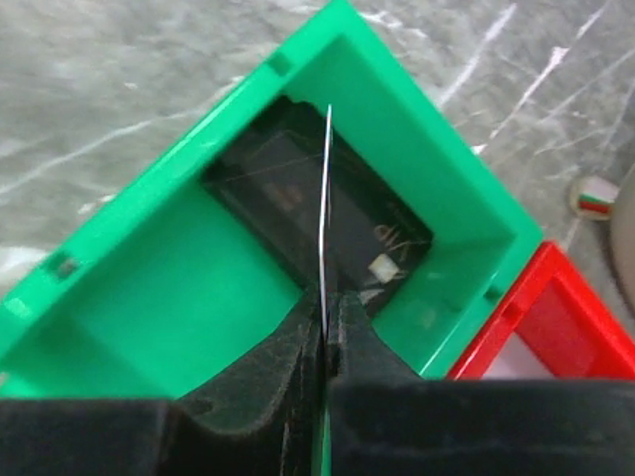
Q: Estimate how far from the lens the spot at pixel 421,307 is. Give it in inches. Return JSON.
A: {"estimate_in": 9.1}
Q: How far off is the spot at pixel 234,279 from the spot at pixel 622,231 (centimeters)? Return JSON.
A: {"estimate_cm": 19.6}
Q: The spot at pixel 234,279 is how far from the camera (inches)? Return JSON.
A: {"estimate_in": 10.0}
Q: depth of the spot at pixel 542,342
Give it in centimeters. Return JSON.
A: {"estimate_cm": 26.8}
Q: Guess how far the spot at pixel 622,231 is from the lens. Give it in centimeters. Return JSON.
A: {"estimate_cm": 28.5}
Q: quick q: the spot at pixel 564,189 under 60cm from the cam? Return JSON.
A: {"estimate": true}
